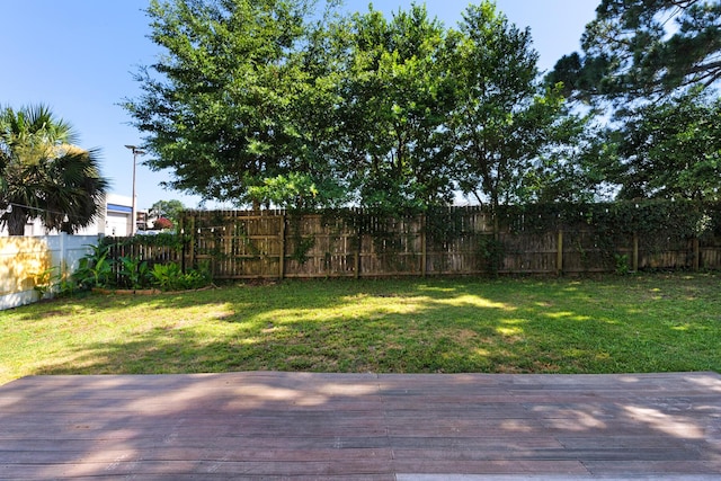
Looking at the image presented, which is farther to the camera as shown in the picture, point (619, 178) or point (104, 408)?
point (619, 178)

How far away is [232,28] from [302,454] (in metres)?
8.97

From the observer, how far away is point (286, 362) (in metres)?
3.18

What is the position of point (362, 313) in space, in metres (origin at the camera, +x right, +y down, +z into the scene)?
(0.03, 1.09, 4.94)

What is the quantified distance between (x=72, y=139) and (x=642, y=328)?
10784mm

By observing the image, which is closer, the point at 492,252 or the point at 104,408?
the point at 104,408

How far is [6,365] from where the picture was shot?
3.23 metres

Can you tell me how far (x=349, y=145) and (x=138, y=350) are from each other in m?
6.54

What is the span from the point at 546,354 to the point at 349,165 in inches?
259

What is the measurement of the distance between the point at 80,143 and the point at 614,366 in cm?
1009

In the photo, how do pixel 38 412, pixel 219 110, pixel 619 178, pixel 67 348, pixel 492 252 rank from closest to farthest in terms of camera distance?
pixel 38 412, pixel 67 348, pixel 219 110, pixel 492 252, pixel 619 178

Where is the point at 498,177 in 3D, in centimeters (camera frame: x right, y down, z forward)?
(346, -158, 833)

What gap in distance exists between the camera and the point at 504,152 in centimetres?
809

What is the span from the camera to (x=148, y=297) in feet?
21.2

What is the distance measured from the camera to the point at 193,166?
748cm

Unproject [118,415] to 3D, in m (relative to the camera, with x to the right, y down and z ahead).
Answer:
(-1.51, 1.09, 2.07)

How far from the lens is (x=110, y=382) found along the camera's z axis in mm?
2600

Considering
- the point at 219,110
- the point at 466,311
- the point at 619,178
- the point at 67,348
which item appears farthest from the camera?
the point at 619,178

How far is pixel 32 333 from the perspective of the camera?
432 centimetres

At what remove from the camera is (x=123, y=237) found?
7.93m

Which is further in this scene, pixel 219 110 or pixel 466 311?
pixel 219 110

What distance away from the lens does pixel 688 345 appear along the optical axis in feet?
11.5

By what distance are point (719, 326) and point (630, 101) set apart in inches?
234
